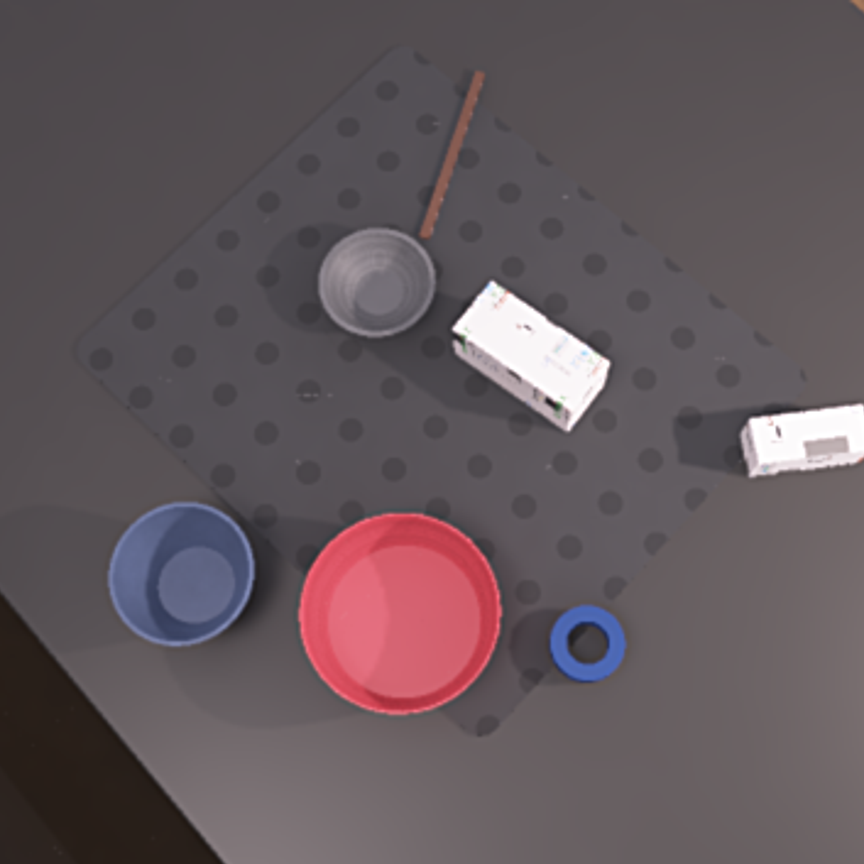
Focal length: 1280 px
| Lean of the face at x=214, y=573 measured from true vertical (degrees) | 89 degrees |
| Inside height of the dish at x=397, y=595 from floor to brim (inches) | 1.8 in |
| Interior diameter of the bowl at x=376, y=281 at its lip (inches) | 3.3 in |
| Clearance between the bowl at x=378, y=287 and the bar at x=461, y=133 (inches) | 0.9 in |
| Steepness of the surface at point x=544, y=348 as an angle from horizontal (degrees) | 0 degrees |
